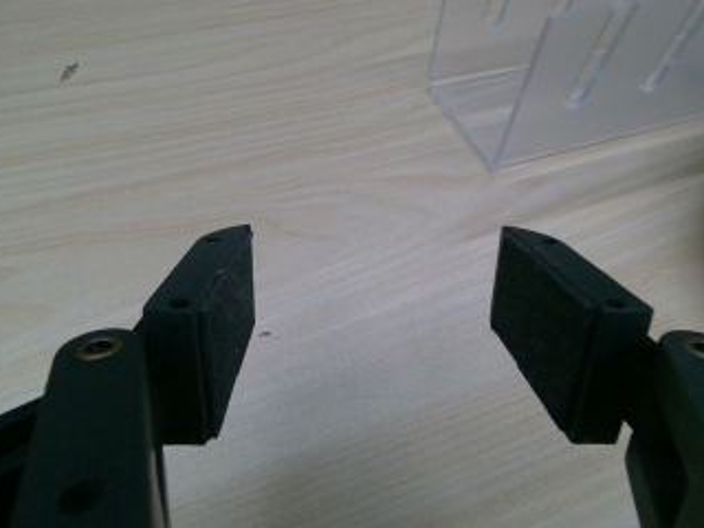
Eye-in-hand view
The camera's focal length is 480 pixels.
### How much farther into the scene does point column 436, row 42 lie than the rack at column 606, row 75? Tell me briefly.
Around 37 millimetres, I think.

### Less than 98 millimetres between the lens and point column 656, row 80? (yes/no)
no

### Is the gap between the camera and point column 403, row 401 smaller than 400 millimetres? (yes/no)
yes

### Point column 511, row 282 and point column 634, row 163: which is further from the camera? Tell me briefly.
I'd go with point column 634, row 163.

### What's the distance from my viewpoint to point column 599, row 122? Tell me briefly.
Depth: 208 millimetres.

### Please report the distance between the lens and point column 53, row 47. Tell me briefly.
Roughly 246 millimetres from the viewpoint.

